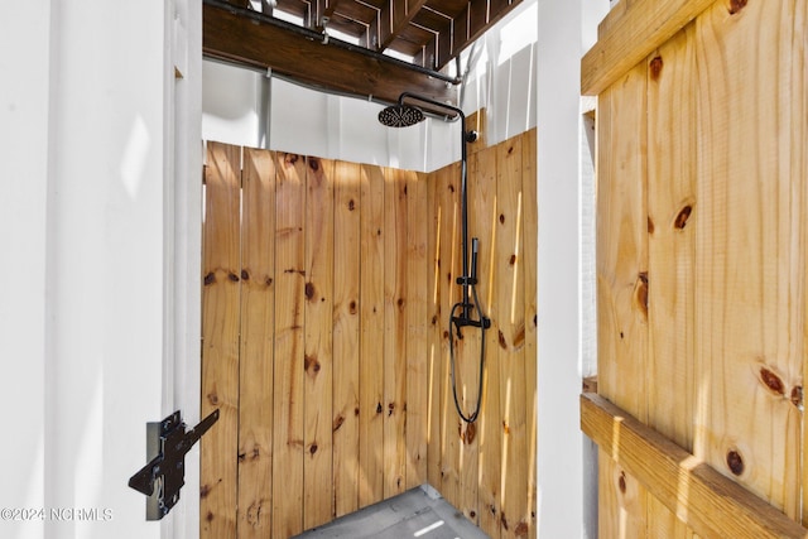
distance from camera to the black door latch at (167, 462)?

21.8 inches

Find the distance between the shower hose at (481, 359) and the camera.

58.3 inches

